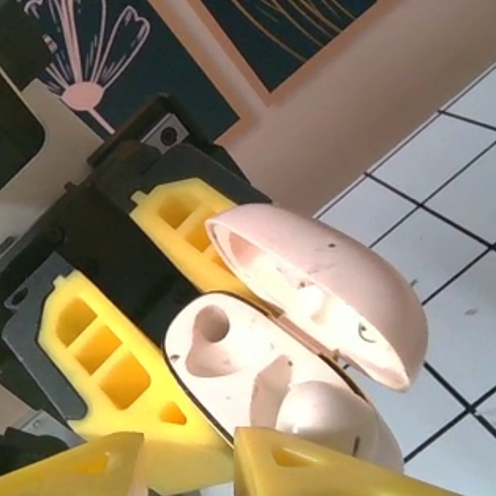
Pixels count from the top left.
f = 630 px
Which direction on screen, down or up, brings the charging case @ (264, 365) to the lid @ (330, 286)? -> up
which way would the lid have to go, left or right, to be in the middle of the frame horizontally? -> left
